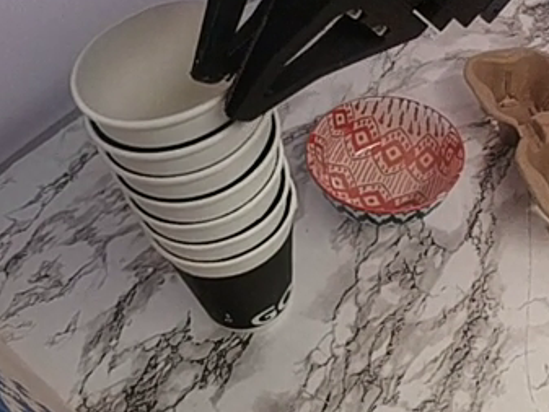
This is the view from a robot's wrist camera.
Query: How much distance separates the camera from the surface at x=188, y=324? A rough figure will do. Spell it out.
Result: Thirty-nine centimetres.
Query: Can you estimate how far the surface at x=267, y=329 is from the surface at x=196, y=305? A rough figure will do. Spell it out.
Result: Six centimetres.
Query: Need depth of the surface at x=380, y=251 from the camera. A rough figure will do. Spell it out.
Result: Forty-one centimetres.
Query: In the actual world, the surface at x=188, y=324 is how far from the surface at x=310, y=349? A rough figure will do. Spell it out.
Result: Nine centimetres.
